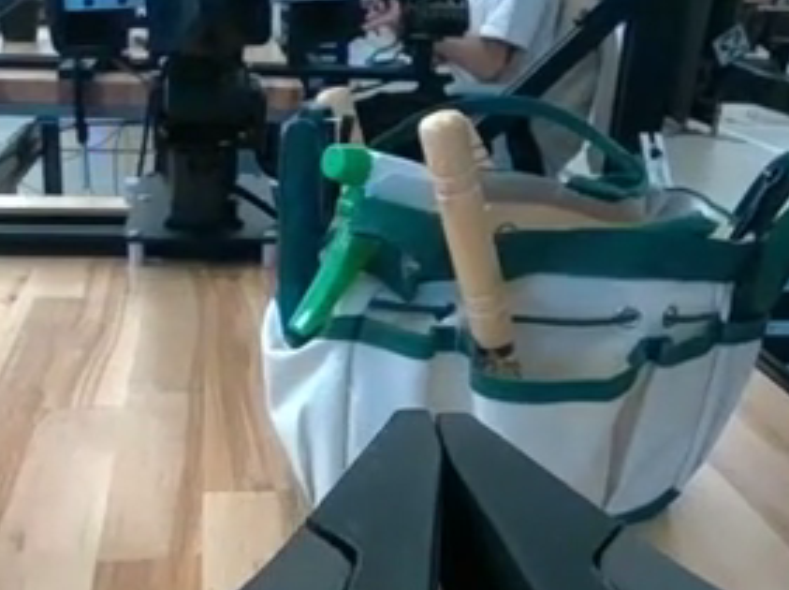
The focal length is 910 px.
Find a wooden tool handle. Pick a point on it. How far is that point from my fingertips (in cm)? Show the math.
Where the fingertips would meet: pixel (434, 469), depth ≈ 11.0 cm
Wooden tool handle: pixel (445, 130), depth ≈ 33.6 cm
Forward = object depth − fingertip depth = 33.6 − 11.0 = 22.6 cm
Right of the fingertips ≈ 2.5 cm
Down from the fingertips ≈ -8.5 cm
Straight-line distance = √(forward² + right² + down²) = √(22.6² + 2.5² + (-8.5)²) = 24.3 cm
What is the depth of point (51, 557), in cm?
38.8
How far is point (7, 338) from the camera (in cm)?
60.0
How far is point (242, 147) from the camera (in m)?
0.755
